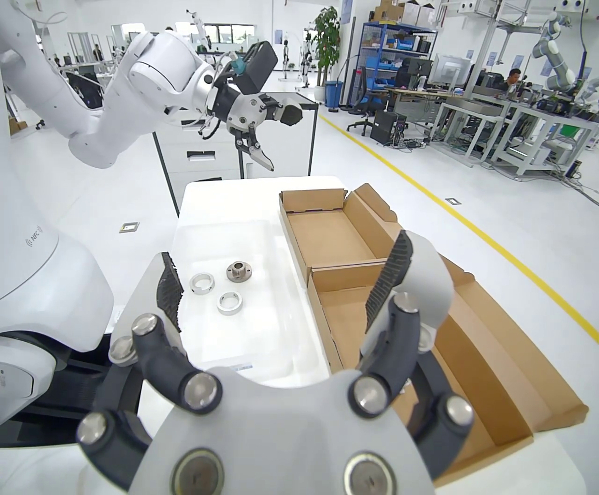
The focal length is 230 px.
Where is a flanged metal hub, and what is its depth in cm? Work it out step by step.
Position in the image: (238, 272)
Endpoints: (226, 272), (252, 272)
Size in pixels = 252 − 226 = 26 px
Physical size ≈ 5.5 cm
Distance = focal length × physical size / size in pixels = 230 × 5.5 / 26 = 48.7 cm
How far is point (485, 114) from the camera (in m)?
2.95
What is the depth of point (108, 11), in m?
4.03
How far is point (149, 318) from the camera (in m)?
0.08
